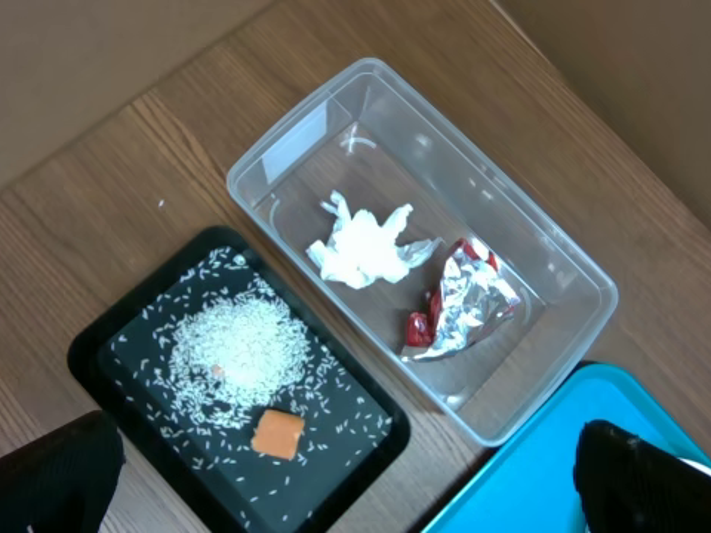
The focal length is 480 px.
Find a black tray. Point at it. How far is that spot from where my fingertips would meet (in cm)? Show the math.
Where the fingertips would meet: pixel (344, 438), depth: about 9.5 cm
Black tray: pixel (334, 473), depth: about 45.2 cm
Forward = object depth - fingertip depth = 45.2 - 9.5 = 35.7 cm
Right of the fingertips: about -1.4 cm
Down from the fingertips: about 16.0 cm
Total distance = sqrt(forward^2 + right^2 + down^2) = sqrt(35.7^2 + (-1.4)^2 + 16.0^2) = 39.1 cm
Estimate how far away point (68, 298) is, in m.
0.46
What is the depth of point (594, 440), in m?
0.09
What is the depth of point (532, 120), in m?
0.55
